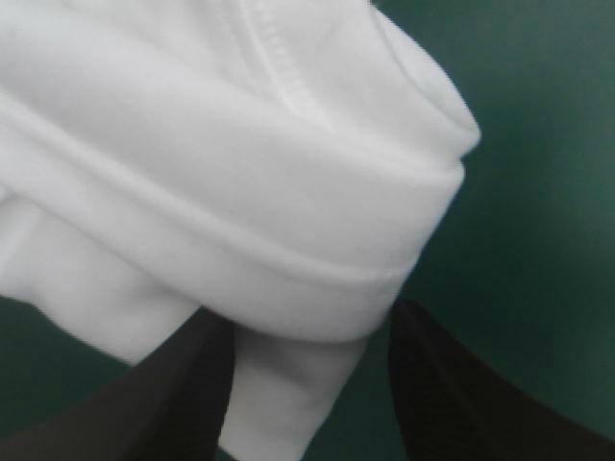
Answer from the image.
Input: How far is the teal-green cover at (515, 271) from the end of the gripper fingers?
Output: That's about 55 millimetres.
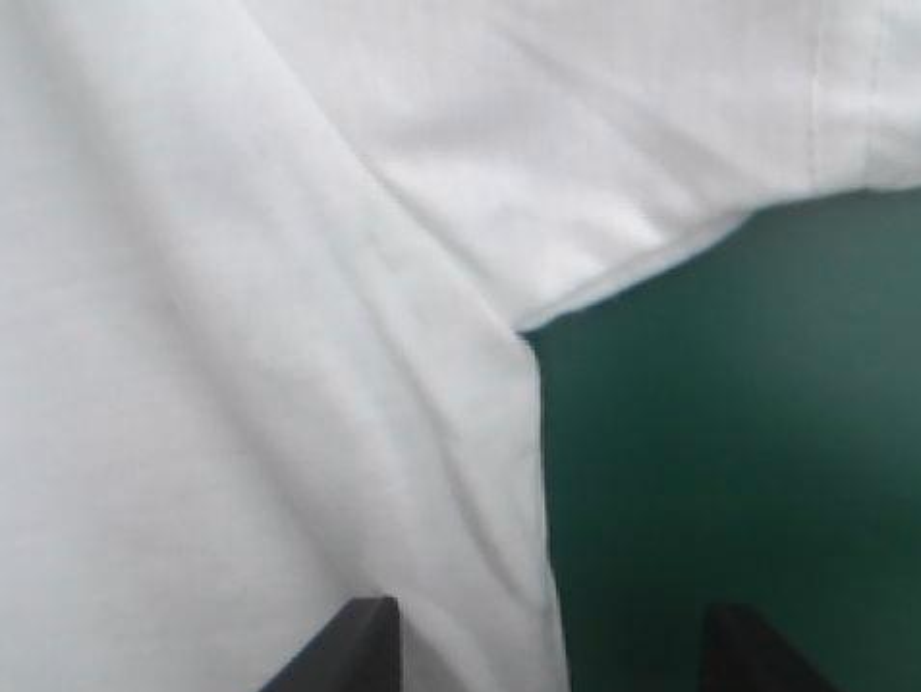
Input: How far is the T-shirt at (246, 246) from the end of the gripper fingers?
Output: That's about 66 millimetres.
